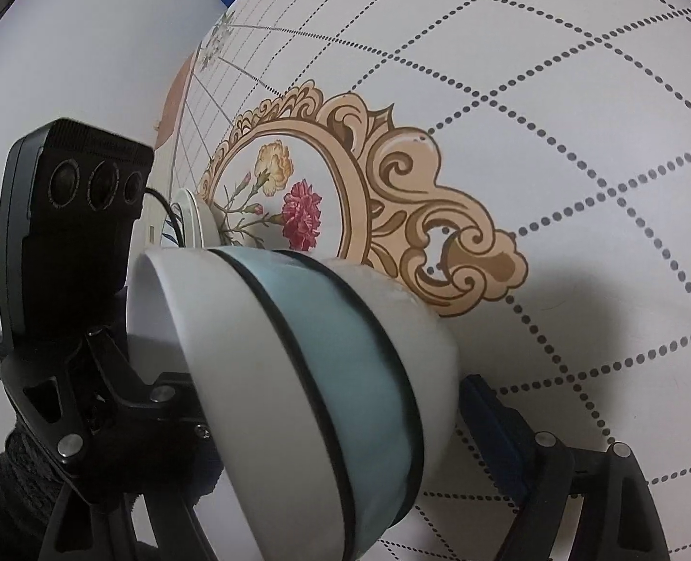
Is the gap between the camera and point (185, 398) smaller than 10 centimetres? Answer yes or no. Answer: yes
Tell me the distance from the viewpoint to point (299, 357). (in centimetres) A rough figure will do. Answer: 6 centimetres
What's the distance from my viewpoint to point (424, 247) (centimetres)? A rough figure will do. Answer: 12 centimetres
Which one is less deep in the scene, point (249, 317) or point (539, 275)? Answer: point (249, 317)
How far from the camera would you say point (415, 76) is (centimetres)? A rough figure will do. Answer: 11 centimetres
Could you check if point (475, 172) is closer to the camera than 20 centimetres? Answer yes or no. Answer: yes
